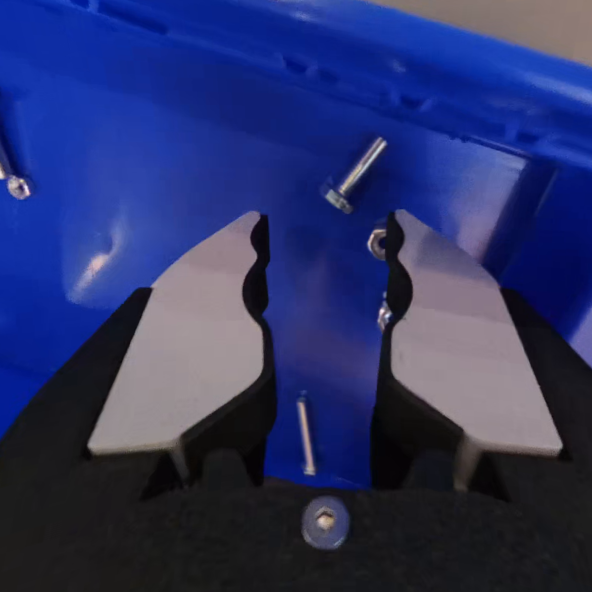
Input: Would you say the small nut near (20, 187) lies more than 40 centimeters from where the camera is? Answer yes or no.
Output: no
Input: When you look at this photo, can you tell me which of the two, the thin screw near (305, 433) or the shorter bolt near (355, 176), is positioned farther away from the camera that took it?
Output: thin screw
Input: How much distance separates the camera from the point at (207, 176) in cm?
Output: 16.7
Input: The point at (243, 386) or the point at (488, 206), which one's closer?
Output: point at (243, 386)
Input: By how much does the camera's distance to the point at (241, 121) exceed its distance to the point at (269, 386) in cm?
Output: 7.7
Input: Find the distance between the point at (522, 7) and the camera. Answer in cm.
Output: 11.4
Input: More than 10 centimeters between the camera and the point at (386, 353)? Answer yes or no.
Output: no
